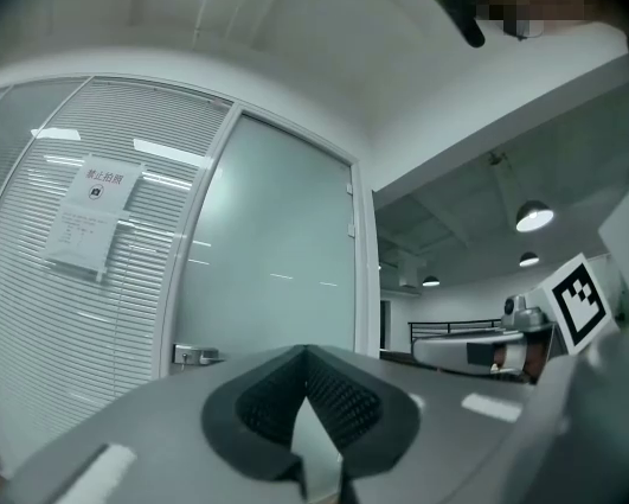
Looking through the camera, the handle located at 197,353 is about 50.5 centimetres away.
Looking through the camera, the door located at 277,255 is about 78.3 centimetres away.
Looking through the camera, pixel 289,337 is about 70.9 centimetres away.
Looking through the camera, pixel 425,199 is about 296.3 centimetres away.
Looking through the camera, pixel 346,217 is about 108.0 centimetres away.
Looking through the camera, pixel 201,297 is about 57.7 centimetres away.
